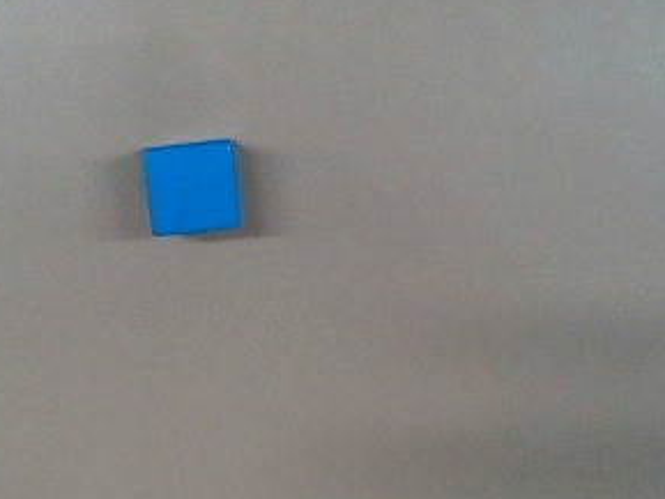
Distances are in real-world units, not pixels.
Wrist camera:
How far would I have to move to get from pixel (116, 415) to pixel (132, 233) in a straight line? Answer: The estimated distance from pixel (132, 233) to pixel (116, 415) is 12 centimetres.
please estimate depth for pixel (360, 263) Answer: The estimated depth of pixel (360, 263) from the camera is 55 centimetres.
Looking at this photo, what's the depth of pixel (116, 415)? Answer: Pixel (116, 415) lies at roughly 55 centimetres from the camera.
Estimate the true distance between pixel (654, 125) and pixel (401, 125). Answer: In the real scene, pixel (654, 125) and pixel (401, 125) are separated by 15 centimetres, point to point.
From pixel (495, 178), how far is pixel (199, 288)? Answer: Taking depth into account, pixel (495, 178) and pixel (199, 288) are 19 centimetres apart.
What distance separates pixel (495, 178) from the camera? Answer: Relative to the camera, pixel (495, 178) sits at a depth of 55 centimetres.
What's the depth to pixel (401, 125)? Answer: Judging by eye, pixel (401, 125) is 54 centimetres from the camera.
